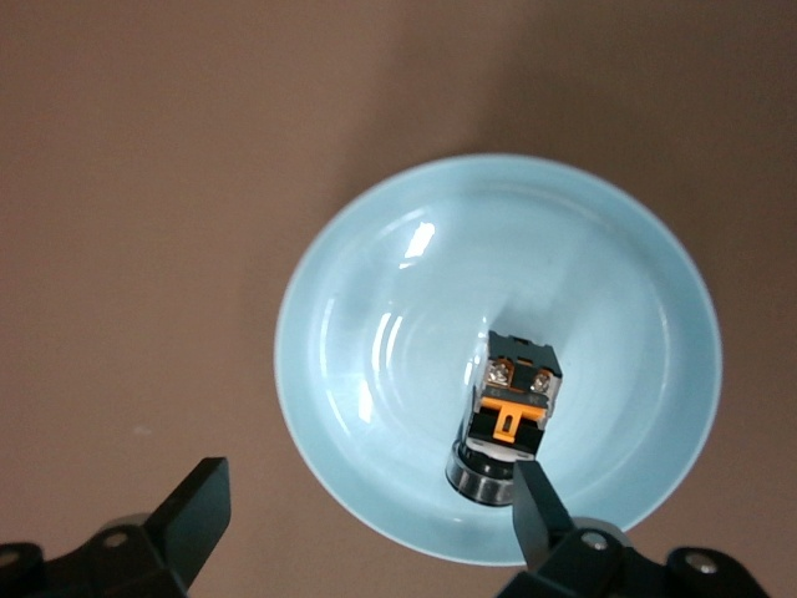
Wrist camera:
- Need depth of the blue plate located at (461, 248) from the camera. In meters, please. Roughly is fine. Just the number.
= 0.21
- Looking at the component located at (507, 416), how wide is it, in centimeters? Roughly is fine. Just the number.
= 3
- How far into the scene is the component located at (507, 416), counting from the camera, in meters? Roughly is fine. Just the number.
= 0.19
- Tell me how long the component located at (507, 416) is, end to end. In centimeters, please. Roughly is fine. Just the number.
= 7
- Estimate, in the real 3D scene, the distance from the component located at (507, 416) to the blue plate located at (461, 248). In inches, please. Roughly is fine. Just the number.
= 3
